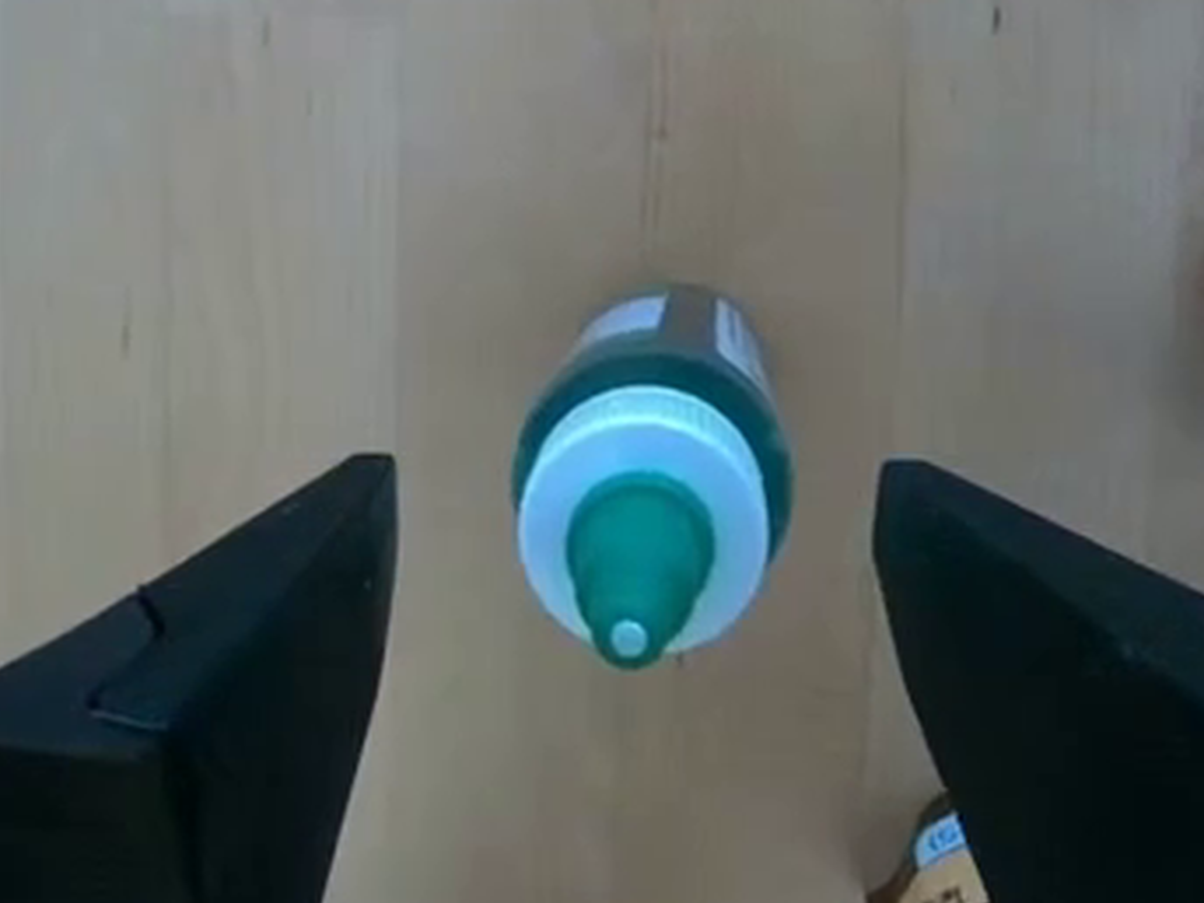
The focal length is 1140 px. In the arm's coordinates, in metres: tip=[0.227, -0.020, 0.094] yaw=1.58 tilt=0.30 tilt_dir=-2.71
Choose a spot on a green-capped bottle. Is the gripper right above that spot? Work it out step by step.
Green-capped bottle: at (645, 509)
Where the gripper would land: (634, 499)
Offset right in the picture ≈ 0.001 m
Offset up in the picture ≈ -0.002 m
Picture right, in the arm's axes = (cos(yaw), sin(yaw)) = (cos(1.58), sin(1.58)) = (-0.009, 1.000)
Picture up, in the arm's axes = (-sin(yaw), cos(yaw)) = (-1.000, -0.009)
Move = offset right · picture right + offset up · picture up = 0.001 · (-0.009, 1.000) + (-0.002) · (-1.000, -0.009) = (0.002, 0.001) m
New position = tip + move = (0.227, -0.020) + (0.002, 0.001) = (0.229, -0.019) m
Length of the move = √(0.002² + 0.001²) = 0.002 m
Lined up (within 0.02 m)? 0.002 < 0.02, so yes
